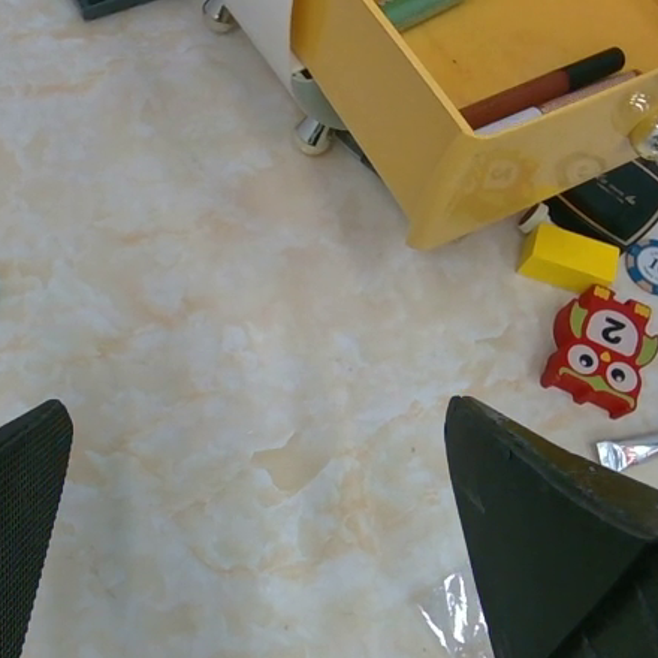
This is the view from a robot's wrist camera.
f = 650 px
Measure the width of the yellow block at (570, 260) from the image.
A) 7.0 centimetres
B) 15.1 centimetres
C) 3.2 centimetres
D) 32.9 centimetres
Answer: C)
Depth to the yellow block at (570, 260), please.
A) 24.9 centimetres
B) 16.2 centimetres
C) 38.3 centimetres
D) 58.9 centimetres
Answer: C)
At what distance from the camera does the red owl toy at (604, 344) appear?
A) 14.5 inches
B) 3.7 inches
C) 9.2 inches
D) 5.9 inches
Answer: A)
